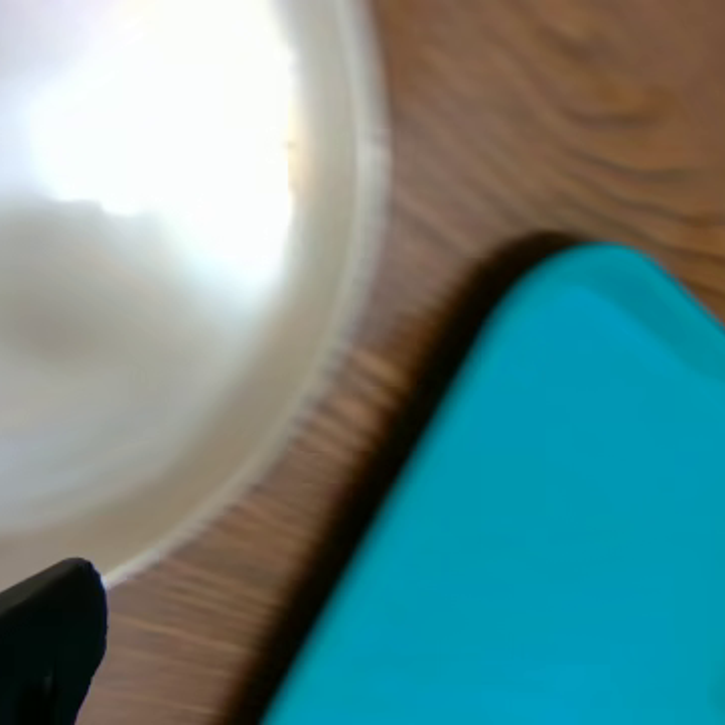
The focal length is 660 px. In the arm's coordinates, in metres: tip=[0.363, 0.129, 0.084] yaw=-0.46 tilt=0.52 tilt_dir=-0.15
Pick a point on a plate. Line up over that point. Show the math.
Plate: at (37, 303)
Where the gripper would land: (272, 426)
Gap right in the image: about -0.045 m
Gap up in the image: about 0.030 m
Image right, in the arm's axes = (cos(yaw), sin(yaw)) = (cos(-0.46), sin(-0.46)) = (0.896, -0.444)
Image up, in the arm's axes = (-sin(yaw), cos(yaw)) = (0.444, 0.896)
Move = gap right * image right + gap up * image up = -0.045 * (0.896, -0.444) + 0.030 * (0.444, 0.896) = (-0.027, 0.047) m
Goal = tip + move = (0.363, 0.129) + (-0.027, 0.047) = (0.336, 0.176) m
Distance to move = sqrt((-0.027)^2 + 0.047^2) = 0.054 m
Lined up before the move (within 0.02 m)? 0.054 >= 0.02, so no
